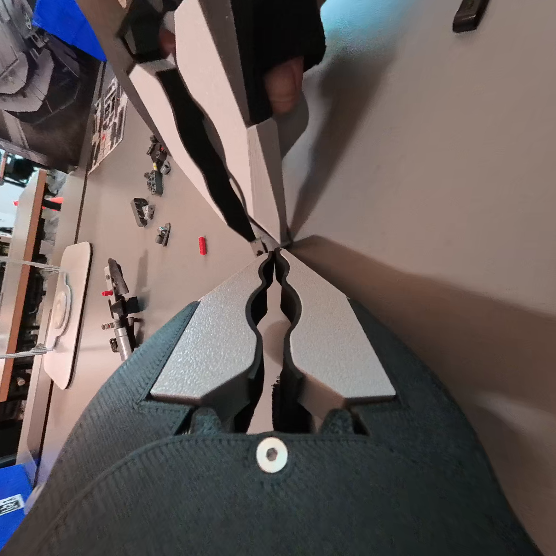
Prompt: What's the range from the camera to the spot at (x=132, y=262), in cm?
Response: 29 cm

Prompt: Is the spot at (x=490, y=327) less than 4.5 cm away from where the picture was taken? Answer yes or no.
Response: no

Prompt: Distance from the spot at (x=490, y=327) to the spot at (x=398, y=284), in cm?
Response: 3 cm

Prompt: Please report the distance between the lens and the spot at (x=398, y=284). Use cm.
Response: 11 cm

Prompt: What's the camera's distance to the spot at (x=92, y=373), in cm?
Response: 32 cm

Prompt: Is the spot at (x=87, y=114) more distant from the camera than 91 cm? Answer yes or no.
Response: no

